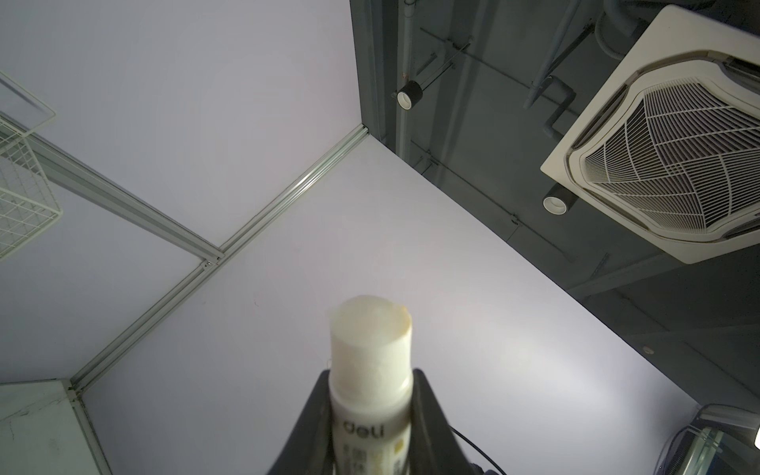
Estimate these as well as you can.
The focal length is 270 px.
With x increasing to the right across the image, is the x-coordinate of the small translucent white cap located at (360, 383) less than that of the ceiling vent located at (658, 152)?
yes
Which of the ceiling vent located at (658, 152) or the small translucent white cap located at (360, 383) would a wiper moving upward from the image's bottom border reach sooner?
the small translucent white cap
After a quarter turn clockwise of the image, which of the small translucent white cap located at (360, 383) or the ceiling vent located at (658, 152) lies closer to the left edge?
the small translucent white cap
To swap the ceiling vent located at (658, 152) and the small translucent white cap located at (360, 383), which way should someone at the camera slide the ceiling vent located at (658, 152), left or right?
left
